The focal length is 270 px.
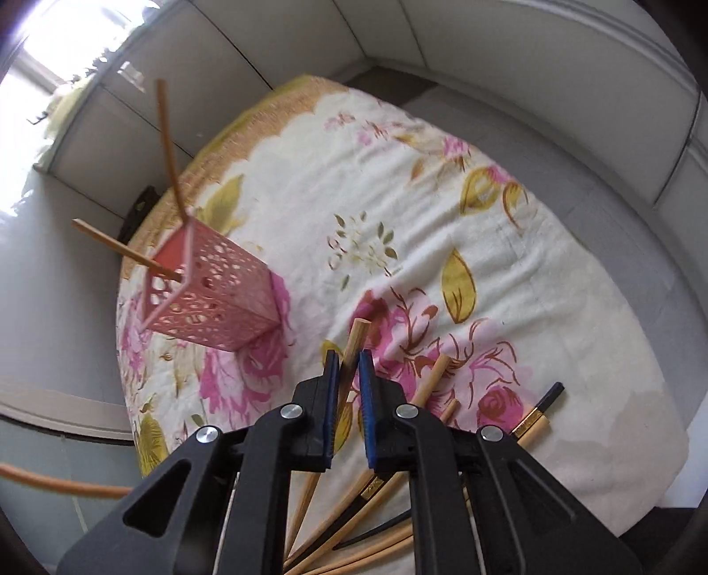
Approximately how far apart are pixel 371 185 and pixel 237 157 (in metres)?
0.27

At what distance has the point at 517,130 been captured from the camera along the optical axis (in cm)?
51.9

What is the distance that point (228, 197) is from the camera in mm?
343

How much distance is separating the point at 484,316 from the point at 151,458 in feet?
1.41

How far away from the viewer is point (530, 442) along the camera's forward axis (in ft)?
0.39

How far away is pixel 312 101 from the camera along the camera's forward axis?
13.55 inches

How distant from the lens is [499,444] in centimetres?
5.7

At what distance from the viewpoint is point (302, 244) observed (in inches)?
9.86

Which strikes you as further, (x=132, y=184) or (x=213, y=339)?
(x=132, y=184)

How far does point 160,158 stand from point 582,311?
1.19m

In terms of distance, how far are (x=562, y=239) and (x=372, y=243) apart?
5.86 inches

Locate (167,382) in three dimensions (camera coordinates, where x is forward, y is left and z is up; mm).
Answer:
(282, 234, -115)

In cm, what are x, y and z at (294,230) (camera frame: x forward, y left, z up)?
(26.2, 5.4, 6.2)

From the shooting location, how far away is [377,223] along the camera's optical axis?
0.22 metres

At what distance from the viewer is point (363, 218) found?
229mm

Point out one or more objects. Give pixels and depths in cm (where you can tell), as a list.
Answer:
- black chopstick (547, 397): 12.2 cm
- wooden chopstick (358, 334)
- pink perforated basket (217, 300): 17.3 cm
- loose chopsticks (432, 380): 15.8 cm

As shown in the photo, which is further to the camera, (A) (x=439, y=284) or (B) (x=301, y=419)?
(A) (x=439, y=284)

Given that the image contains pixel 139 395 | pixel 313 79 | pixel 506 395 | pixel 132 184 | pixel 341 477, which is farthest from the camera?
pixel 132 184
